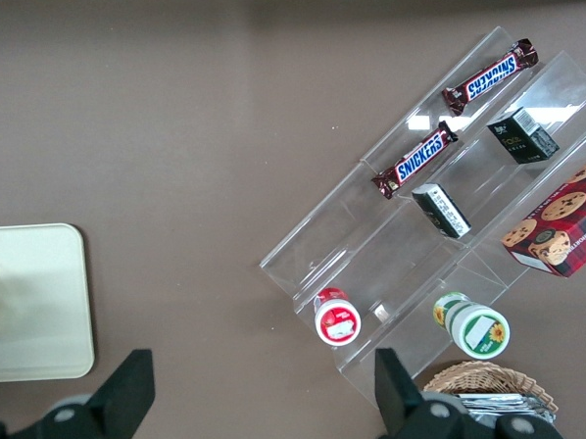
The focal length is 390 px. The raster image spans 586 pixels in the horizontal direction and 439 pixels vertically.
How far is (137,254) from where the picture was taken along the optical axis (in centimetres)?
62.2

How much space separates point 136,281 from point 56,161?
22.6 centimetres

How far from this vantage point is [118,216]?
2.022 ft

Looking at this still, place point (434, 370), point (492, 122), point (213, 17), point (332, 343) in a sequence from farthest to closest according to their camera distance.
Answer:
point (434, 370), point (213, 17), point (492, 122), point (332, 343)

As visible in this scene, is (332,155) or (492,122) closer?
(492,122)

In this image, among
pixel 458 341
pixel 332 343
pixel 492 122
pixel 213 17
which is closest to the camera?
pixel 458 341

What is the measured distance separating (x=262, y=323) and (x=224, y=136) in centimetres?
30.6

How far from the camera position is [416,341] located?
53.7 centimetres

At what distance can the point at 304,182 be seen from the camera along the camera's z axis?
0.62 metres

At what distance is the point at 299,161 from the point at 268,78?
0.445 ft

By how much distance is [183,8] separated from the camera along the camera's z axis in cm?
59.3

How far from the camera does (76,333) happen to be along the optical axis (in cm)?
62.9

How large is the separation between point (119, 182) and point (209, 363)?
32.5 centimetres

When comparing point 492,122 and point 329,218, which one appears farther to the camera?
point 329,218

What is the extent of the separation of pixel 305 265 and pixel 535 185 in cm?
33.3

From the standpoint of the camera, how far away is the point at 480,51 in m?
0.61

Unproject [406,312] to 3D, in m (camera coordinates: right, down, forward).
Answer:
(0.147, 0.120, 0.506)

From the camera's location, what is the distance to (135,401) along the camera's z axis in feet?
0.41

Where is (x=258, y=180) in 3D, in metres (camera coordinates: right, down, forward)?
(-0.055, -0.061, 0.617)

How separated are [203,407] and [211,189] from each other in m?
0.36

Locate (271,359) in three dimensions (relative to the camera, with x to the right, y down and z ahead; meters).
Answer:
(-0.034, 0.229, 0.637)

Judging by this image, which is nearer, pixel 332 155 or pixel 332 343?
pixel 332 343

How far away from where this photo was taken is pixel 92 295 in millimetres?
626
